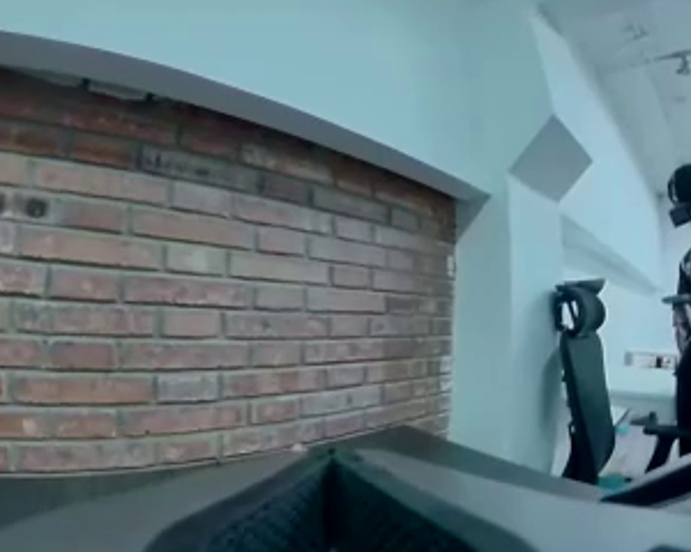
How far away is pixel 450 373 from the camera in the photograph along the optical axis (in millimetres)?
1026

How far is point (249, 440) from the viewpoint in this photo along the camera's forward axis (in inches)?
24.99

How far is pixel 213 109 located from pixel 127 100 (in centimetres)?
15.9

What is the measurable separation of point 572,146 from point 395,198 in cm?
60.9

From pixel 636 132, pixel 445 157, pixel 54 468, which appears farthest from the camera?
pixel 636 132

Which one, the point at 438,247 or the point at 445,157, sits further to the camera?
the point at 438,247

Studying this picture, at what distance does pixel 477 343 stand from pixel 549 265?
375mm

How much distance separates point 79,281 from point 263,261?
1.107 feet

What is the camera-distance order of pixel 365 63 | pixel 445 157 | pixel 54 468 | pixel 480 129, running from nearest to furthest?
pixel 54 468 → pixel 365 63 → pixel 445 157 → pixel 480 129

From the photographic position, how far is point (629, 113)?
8.579 ft

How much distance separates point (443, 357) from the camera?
3.302 feet

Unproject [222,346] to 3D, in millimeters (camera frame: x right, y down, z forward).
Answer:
(-230, 131, 620)

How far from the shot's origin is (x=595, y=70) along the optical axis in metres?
2.190

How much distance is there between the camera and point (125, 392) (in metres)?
0.508

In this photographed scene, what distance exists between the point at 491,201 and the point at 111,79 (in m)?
0.967

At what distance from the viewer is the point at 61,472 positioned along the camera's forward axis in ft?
1.390

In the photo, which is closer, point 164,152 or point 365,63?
point 164,152

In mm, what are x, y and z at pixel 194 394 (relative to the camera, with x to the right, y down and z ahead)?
(-272, 215, 579)

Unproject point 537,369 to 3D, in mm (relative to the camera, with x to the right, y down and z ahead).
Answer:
(594, 286, 982)

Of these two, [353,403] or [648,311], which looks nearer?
[353,403]

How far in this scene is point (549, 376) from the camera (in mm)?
1027

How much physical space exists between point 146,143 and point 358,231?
1.630 feet

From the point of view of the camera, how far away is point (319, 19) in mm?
637
